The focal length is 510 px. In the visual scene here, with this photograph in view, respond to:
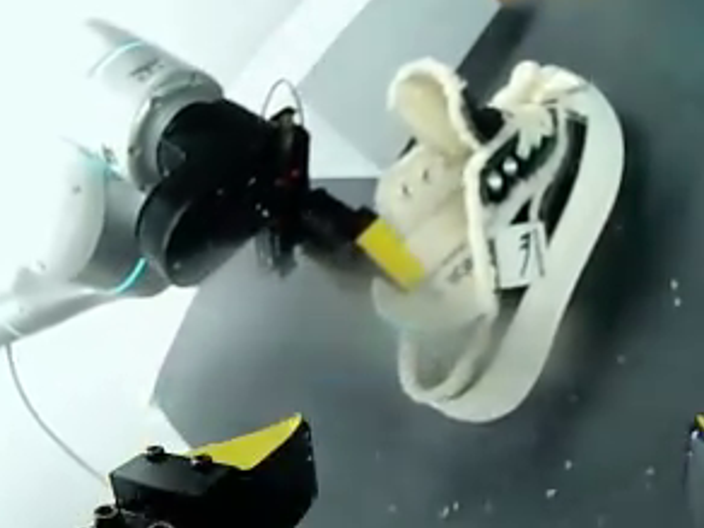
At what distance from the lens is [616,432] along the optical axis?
0.226m

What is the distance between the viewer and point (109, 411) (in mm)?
1529

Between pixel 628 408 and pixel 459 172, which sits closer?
pixel 628 408

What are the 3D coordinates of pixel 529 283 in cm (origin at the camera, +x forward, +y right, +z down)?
(26.7, 9.6, 1.1)

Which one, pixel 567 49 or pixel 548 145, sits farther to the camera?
pixel 567 49

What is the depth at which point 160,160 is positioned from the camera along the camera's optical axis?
31.9 centimetres

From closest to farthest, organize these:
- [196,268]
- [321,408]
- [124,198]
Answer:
[196,268], [124,198], [321,408]

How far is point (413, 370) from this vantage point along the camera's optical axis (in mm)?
290

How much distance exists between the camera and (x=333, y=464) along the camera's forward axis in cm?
37.6

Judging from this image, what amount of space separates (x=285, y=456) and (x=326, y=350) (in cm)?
36.0

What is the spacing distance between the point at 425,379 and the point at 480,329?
45 millimetres

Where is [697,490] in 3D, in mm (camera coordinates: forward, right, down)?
(82, 70, 50)

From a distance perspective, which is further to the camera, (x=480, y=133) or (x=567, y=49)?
(x=567, y=49)

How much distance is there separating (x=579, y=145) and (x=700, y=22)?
18.7cm

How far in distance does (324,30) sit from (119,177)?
0.322m

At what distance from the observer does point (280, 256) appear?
13.41 inches

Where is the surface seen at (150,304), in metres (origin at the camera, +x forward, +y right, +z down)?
(1.603, -0.680, 0.133)

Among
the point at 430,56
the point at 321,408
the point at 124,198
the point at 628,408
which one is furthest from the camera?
the point at 430,56

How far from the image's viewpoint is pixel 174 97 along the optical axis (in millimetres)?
318

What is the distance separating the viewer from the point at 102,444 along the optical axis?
1.511 meters

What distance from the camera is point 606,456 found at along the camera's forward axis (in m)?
0.223

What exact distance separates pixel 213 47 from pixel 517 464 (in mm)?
1725

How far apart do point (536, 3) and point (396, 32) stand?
0.587 feet
